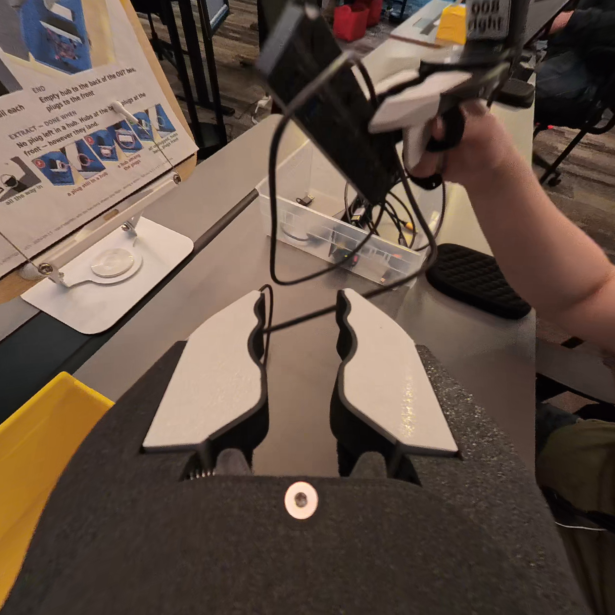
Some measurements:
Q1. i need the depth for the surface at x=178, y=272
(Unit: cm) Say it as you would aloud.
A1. Forty-six centimetres.

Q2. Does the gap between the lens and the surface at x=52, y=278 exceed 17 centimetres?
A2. Yes.

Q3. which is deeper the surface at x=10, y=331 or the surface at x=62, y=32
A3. The surface at x=10, y=331.

